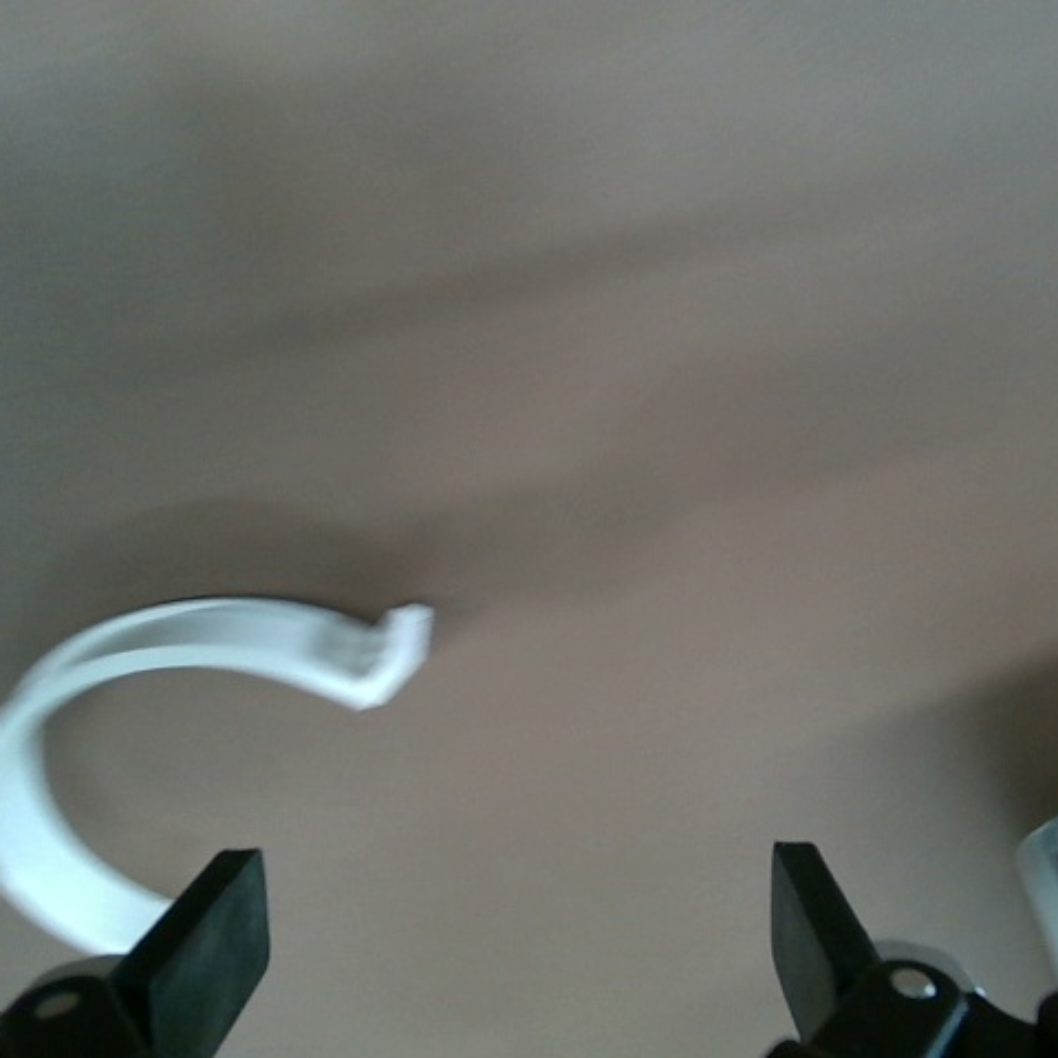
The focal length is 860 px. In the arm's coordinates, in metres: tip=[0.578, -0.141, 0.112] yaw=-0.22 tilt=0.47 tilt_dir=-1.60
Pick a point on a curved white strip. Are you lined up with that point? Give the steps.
Curved white strip: pixel (14, 776)
Going straight down, the gripper lands at: (505, 539)
Gap right in the image ≈ -0.167 m
Gap up in the image ≈ -0.071 m
Image right, in the arm's axes = (cos(yaw), sin(yaw)) = (cos(-0.22), sin(-0.22)) = (0.976, -0.218)
Image up, in the arm's axes = (-sin(yaw), cos(yaw)) = (0.218, 0.976)
Move = gap right × image right + gap up × image up = -0.167 × (0.976, -0.218) + (-0.071) × (0.218, 0.976) = (-0.178, -0.033) m
New position = tip + move = (0.578, -0.141) + (-0.178, -0.033) = (0.400, -0.174) m
Distance to move = √((-0.178)² + (-0.033)²) = 0.181 m
Lined up (within 0.02 m)? 0.181 ≥ 0.02, so no
